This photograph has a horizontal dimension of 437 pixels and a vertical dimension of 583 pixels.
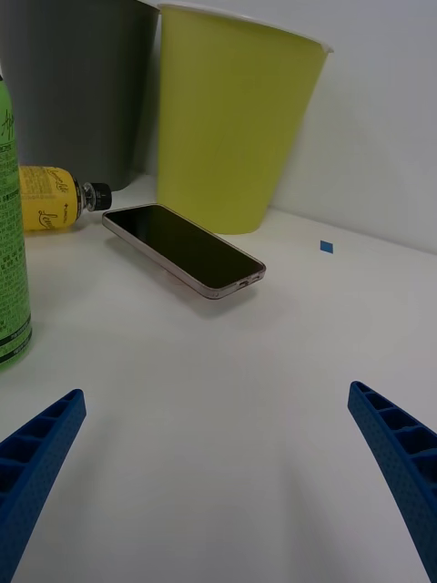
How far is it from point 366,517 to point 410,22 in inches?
22.01

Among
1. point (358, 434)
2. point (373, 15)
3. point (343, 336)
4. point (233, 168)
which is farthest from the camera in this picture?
point (373, 15)

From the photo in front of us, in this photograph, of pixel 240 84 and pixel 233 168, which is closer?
pixel 240 84

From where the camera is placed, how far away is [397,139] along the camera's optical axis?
20.59 inches

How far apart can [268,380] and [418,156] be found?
458 mm

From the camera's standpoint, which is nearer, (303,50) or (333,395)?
(333,395)

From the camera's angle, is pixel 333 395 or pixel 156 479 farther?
pixel 333 395

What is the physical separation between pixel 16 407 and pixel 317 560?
0.179 m

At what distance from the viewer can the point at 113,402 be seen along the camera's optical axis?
0.222 meters

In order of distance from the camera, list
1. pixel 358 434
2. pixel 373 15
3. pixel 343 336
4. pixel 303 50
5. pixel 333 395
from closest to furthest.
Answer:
1. pixel 358 434
2. pixel 333 395
3. pixel 343 336
4. pixel 303 50
5. pixel 373 15

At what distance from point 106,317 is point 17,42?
1.109ft

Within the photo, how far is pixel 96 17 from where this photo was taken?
37.3 centimetres

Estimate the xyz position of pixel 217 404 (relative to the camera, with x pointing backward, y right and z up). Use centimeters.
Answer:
(-23.8, 0.0, -7.4)

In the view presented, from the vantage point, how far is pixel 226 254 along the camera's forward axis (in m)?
0.342

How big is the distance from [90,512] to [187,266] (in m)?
0.192

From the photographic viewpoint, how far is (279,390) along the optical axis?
26.0cm

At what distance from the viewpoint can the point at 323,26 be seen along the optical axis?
18.60 inches

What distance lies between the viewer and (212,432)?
219 millimetres

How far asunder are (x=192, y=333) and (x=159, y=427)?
93 millimetres

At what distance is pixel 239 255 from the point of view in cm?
34.5

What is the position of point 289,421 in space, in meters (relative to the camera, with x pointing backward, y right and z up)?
(-0.239, 0.048, -0.087)

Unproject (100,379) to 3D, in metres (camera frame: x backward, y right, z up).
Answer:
(-0.235, -0.077, -0.057)

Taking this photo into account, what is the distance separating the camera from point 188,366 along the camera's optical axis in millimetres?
261
